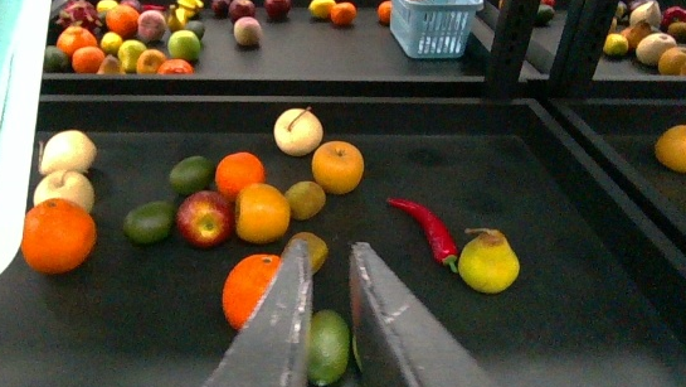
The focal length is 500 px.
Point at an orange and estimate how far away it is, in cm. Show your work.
Position in the image: (249, 279)
Opposite edges: (225, 317), (264, 255)
Size in the image = √((264 - 225)² + (317 - 255)²) = 73 px
Actual size ≈ 8.4 cm
Depth = focal length × actual size / size in the image = 500 × 8.4 / 73 = 57.5 cm
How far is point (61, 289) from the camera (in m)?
0.66
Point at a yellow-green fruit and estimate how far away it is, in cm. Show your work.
Position in the image: (487, 260)
Opposite edges: (488, 230), (488, 293)
Size in the image = 293 - 230 = 63 px
Actual size ≈ 8.2 cm
Depth = focal length × actual size / size in the image = 500 × 8.2 / 63 = 65.1 cm
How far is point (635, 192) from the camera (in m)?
0.76
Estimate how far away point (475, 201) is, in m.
0.83
